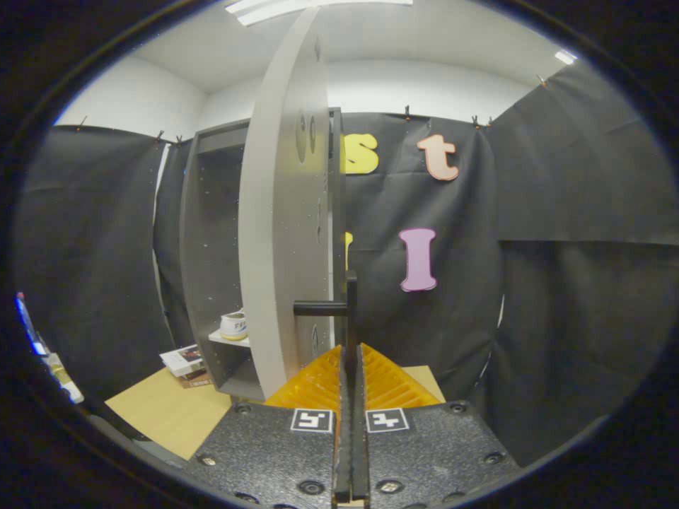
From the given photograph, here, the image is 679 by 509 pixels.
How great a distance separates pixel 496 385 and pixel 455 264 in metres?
0.762

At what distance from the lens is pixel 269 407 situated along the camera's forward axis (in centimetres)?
6.5

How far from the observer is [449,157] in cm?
86.5

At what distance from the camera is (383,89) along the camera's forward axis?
1179mm

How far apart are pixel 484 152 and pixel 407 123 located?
1.346ft

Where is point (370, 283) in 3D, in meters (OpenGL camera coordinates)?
(0.131, -0.144, -0.966)

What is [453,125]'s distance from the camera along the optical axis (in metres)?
0.843

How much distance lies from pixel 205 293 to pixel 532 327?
114.7 cm

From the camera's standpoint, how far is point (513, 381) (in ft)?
1.999

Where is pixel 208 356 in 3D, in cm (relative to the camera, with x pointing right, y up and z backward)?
(-37.3, -32.6, -49.8)

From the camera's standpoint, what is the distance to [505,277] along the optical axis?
2.704 feet

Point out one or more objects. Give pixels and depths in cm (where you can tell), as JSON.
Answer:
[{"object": "tan tabletop", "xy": [170, 413]}, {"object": "white shoe", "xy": [234, 325], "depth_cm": 51.7}, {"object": "grey shoe cabinet", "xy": [209, 247]}, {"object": "shoe cabinet door", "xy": [283, 233]}, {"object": "black door handle", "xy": [340, 305]}]

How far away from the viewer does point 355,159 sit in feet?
3.066

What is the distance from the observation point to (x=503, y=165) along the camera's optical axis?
2.384 feet

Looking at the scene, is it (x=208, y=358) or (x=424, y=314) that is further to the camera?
(x=424, y=314)

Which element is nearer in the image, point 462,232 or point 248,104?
point 462,232

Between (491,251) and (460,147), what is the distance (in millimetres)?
578

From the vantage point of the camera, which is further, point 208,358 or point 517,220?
point 517,220
